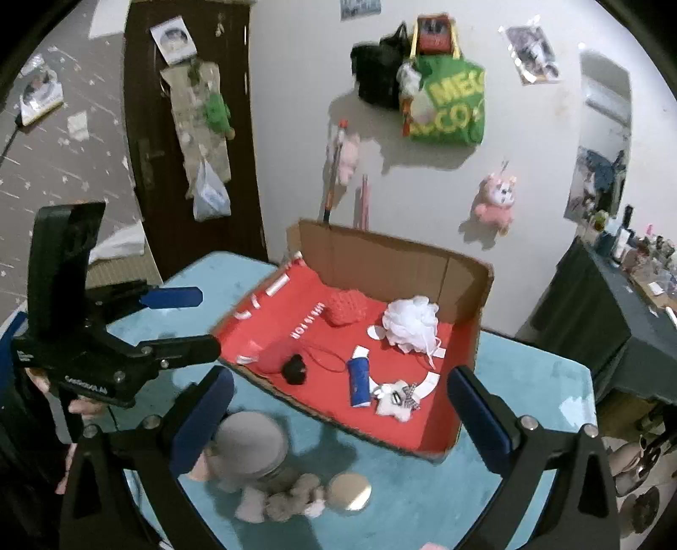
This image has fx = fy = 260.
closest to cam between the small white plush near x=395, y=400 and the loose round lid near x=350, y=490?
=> The loose round lid.
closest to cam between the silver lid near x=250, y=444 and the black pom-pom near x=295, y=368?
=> The silver lid.
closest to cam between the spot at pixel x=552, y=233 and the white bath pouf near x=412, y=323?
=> The white bath pouf near x=412, y=323.
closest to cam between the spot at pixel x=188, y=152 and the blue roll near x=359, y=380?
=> The blue roll near x=359, y=380.
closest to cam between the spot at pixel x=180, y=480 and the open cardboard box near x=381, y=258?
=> The spot at pixel x=180, y=480.
